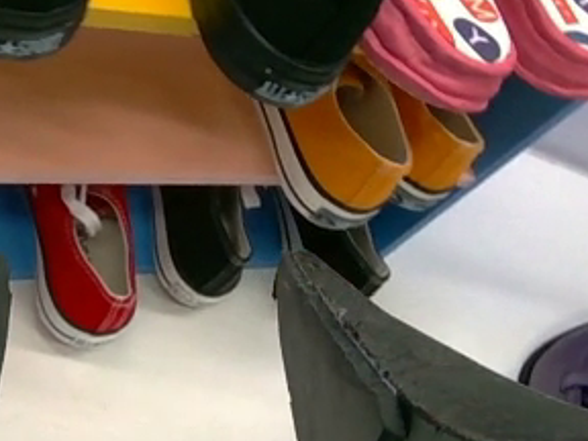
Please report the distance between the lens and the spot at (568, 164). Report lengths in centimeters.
96.6
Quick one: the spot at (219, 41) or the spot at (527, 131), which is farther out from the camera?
spot at (527, 131)
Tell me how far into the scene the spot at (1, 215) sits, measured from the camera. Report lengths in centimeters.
53.7
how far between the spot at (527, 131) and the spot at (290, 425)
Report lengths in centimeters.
26.9
